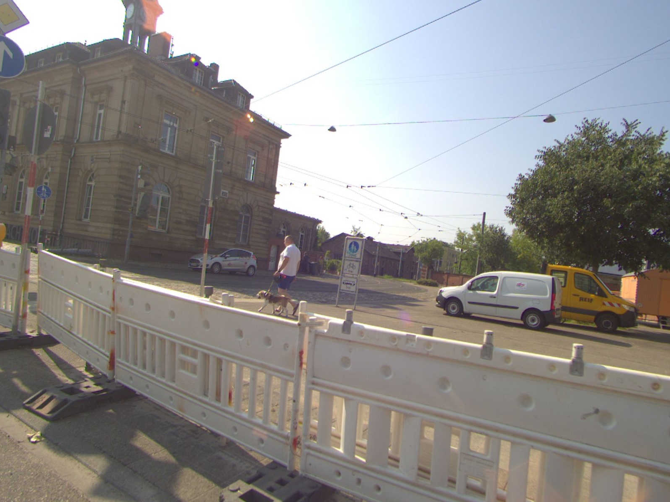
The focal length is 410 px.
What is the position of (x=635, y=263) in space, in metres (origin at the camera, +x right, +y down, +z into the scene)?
(12.70, 0.51, 17.24)

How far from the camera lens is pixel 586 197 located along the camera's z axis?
17.6 m

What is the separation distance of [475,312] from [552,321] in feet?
8.12

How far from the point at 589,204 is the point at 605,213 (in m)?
2.10

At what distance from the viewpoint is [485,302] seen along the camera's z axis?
46.9 ft

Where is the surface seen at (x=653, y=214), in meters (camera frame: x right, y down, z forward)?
(12.14, -1.32, 15.61)

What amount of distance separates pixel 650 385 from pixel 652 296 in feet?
63.1

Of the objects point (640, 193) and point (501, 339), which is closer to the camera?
point (501, 339)

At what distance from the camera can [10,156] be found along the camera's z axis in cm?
2780

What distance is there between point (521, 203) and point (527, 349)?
477 inches

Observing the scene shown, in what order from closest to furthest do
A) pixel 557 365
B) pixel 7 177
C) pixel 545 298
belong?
1. pixel 557 365
2. pixel 545 298
3. pixel 7 177

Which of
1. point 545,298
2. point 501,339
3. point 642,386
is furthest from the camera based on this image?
point 545,298

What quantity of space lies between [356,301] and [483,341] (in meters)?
7.98

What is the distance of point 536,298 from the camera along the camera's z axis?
13.4m

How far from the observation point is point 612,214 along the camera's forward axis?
1645cm

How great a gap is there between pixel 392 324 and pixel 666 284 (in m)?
19.7

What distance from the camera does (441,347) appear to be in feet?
24.9

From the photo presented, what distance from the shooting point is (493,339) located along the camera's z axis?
9795mm

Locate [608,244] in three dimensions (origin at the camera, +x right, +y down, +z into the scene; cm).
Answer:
(1159, -24, 1736)

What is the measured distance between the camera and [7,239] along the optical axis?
1005 inches

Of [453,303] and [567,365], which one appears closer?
[567,365]

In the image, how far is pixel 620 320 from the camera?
15.4m

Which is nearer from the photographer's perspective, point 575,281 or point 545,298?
point 545,298
